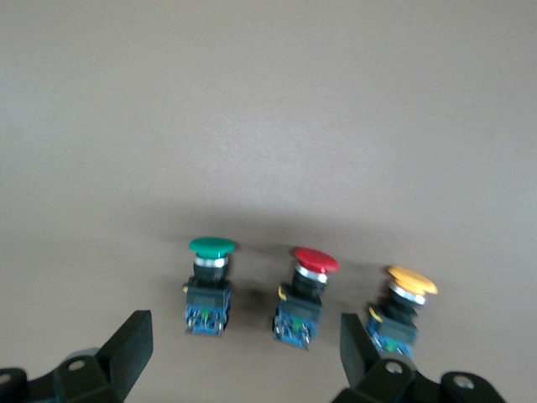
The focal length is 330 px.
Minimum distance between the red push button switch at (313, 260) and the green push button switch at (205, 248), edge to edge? 2 inches
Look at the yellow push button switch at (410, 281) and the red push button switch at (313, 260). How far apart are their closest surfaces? 2 inches
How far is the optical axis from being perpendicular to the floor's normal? 87 degrees
